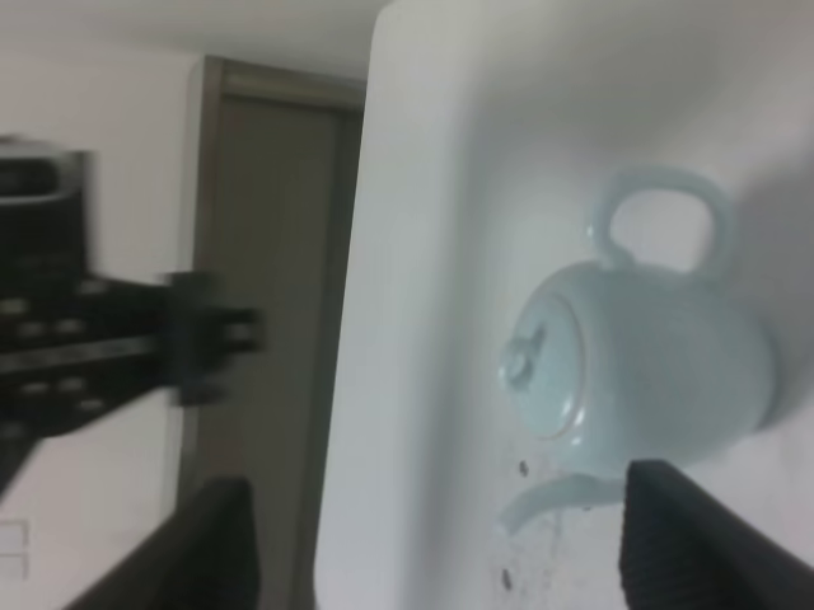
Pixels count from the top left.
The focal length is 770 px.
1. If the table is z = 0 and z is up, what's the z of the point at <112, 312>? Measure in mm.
around 208mm
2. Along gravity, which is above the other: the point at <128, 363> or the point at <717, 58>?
the point at <128, 363>
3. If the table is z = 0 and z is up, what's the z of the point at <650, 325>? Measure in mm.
around 62mm
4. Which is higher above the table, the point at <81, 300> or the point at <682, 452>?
the point at <81, 300>
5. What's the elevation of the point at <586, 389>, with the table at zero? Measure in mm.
around 80mm
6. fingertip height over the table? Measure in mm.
around 163mm
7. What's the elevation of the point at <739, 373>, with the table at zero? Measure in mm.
around 31mm
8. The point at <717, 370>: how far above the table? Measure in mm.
around 40mm
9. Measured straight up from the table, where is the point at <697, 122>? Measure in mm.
around 0mm
